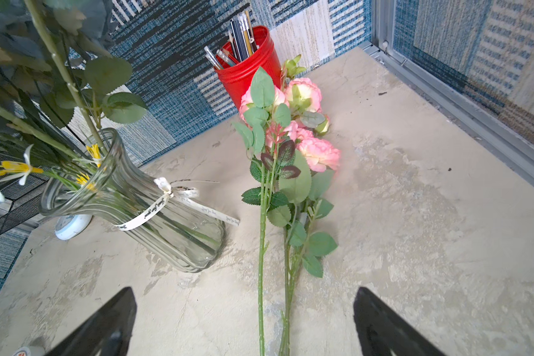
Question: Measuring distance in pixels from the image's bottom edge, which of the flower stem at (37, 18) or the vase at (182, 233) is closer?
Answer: The vase.

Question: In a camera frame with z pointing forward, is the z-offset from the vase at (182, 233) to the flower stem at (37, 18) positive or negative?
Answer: Negative.

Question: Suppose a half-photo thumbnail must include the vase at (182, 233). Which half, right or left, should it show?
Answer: Left.

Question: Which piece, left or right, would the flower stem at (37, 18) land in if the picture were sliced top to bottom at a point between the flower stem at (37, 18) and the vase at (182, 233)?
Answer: Left.

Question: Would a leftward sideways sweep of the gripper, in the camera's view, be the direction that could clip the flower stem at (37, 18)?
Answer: Yes.

